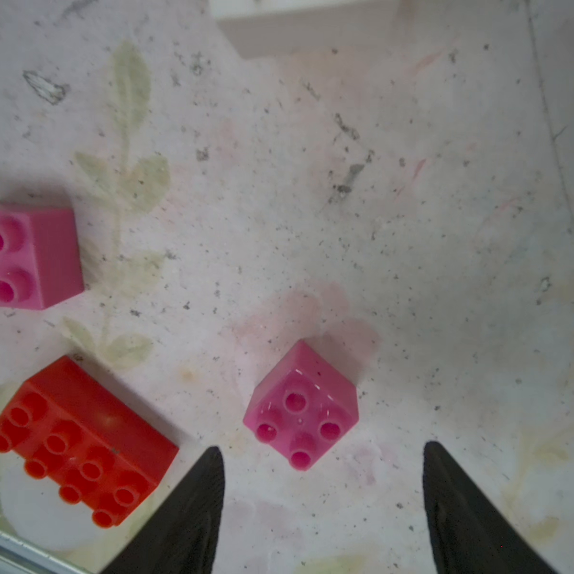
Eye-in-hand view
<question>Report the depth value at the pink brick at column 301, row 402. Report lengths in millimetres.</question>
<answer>115 mm.</answer>
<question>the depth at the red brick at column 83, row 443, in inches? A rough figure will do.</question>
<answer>5 in.</answer>
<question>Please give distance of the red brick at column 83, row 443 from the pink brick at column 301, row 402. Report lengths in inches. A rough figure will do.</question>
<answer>4 in.</answer>
